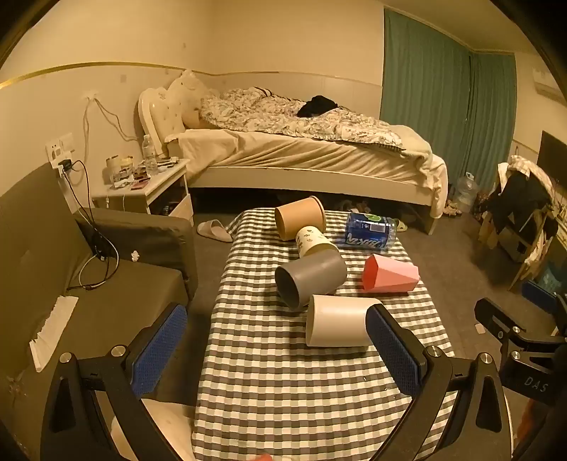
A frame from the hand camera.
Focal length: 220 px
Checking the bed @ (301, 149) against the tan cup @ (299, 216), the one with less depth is the tan cup.
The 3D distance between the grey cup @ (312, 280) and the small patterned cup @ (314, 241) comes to 3.2 inches.
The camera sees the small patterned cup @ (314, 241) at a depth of 14.5 inches.
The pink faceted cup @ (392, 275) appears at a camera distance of 12.9 inches.
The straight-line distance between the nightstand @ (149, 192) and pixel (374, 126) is 64.2 inches.
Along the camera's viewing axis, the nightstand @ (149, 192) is 32.0 inches out.
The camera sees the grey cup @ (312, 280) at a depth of 12.2 inches.
